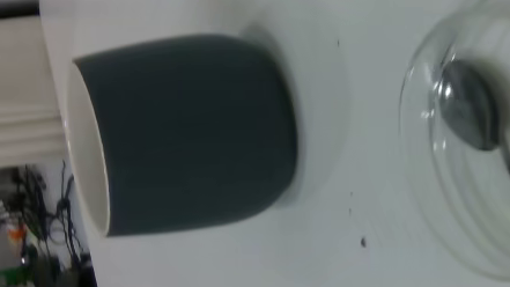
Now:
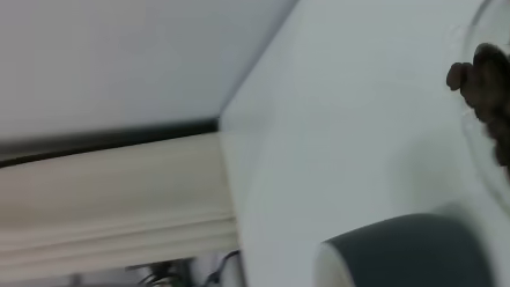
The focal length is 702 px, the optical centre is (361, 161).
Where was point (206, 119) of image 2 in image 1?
[24, 1]
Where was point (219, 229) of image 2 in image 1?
[45, 129]
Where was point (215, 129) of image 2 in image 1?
[36, 12]
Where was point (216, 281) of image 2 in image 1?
[66, 208]
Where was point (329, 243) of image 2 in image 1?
[71, 61]
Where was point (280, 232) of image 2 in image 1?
hidden
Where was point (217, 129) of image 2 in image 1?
[38, 12]
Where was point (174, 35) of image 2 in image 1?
out of view
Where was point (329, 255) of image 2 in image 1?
[74, 79]
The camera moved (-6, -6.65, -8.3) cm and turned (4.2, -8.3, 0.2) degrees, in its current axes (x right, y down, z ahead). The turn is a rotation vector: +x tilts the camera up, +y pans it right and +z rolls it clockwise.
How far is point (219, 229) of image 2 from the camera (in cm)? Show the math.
Same point in image 1: (45, 129)
Lens distortion: small
Without the rotation = (45, 129) rotated by (-4.2, 8.3, -0.2) degrees = (161, 182)
Parallax in x = 161 - 219 = -58 px
Pixels from centre = 161 - 361 = -200 px
Depth = (focal length * move right - pixels from centre * move ahead) / parallax = (702 * (-6) - (-200) * (-8.3)) / (-58) = (-4212 - 1660) / (-58) = -5872 / (-58) = 101.2 cm
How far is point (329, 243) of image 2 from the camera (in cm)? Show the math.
Same point in image 1: (71, 61)
Lens distortion: small
Without the rotation = (71, 61) rotated by (-4.2, 8.3, -0.2) degrees = (186, 117)
Parallax in x = 186 - 329 = -143 px
Pixels from centre = 186 - 361 = -175 px
Depth = (focal length * move right - pixels from centre * move ahead) / parallax = (702 * (-6) - (-175) * (-8.3)) / (-143) = (-4212 - 1452.5) / (-143) = -5664.5 / (-143) = 39.6 cm
